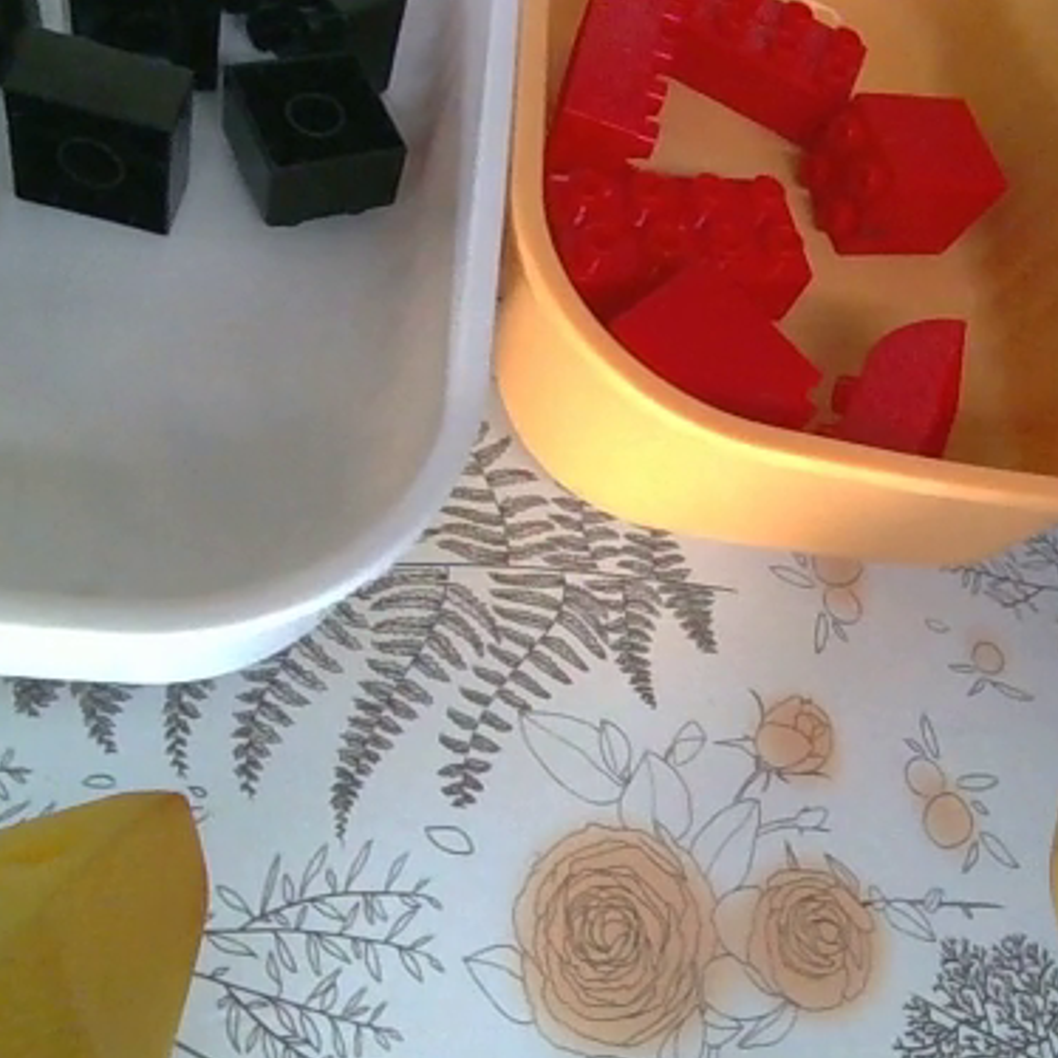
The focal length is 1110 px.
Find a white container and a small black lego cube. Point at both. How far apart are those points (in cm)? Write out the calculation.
White container: pixel (108, 454), depth ≈ 21.8 cm
Small black lego cube: pixel (97, 114), depth ≈ 21.7 cm
Offset in the image plane ≈ 6.7 cm
Depth offset = 21.8 - 21.7 = 0.1 cm
Total distance = √(offset in the image plane² + depth offset²) = √(6.7² + 0.1²) = 6.7 cm
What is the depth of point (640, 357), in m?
0.231
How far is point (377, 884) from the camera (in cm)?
19.8
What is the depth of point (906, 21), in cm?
36.1
